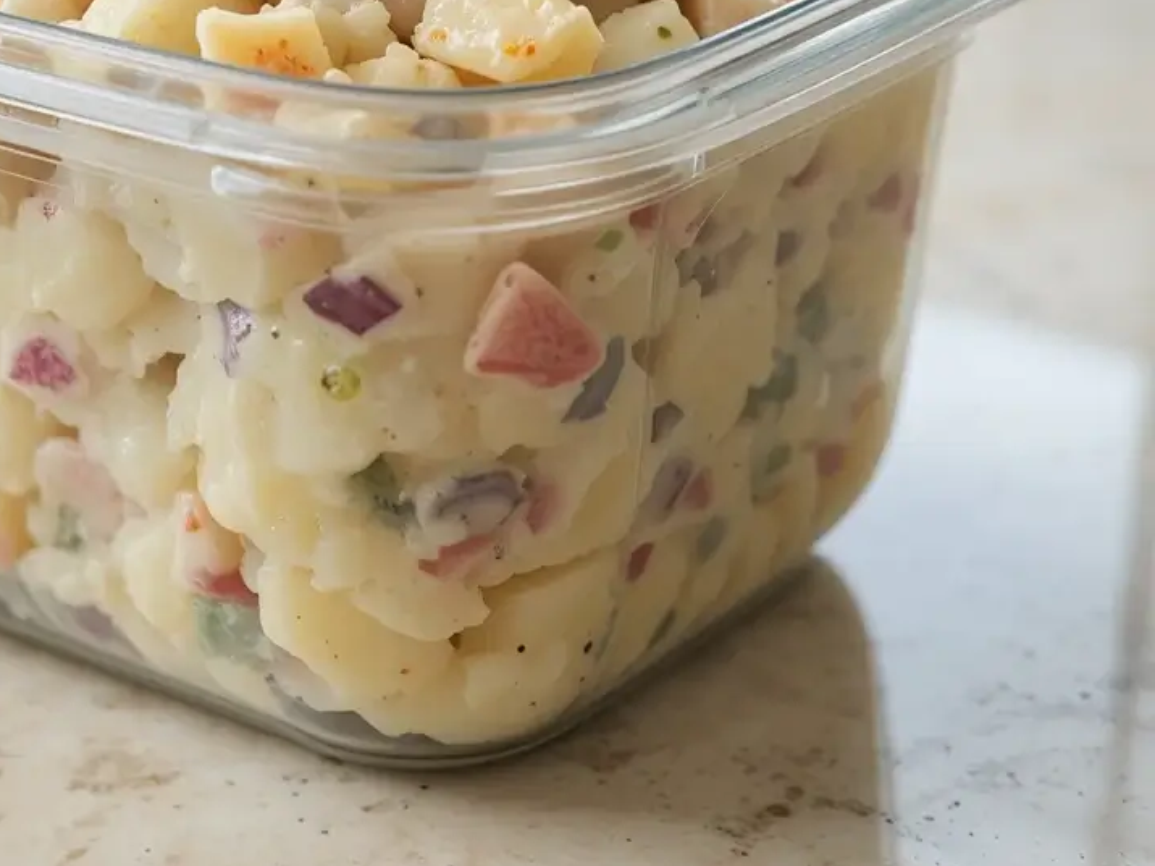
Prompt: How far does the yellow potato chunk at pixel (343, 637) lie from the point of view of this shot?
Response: approximately 443 millimetres

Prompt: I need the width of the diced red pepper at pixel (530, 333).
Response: approximately 13 millimetres

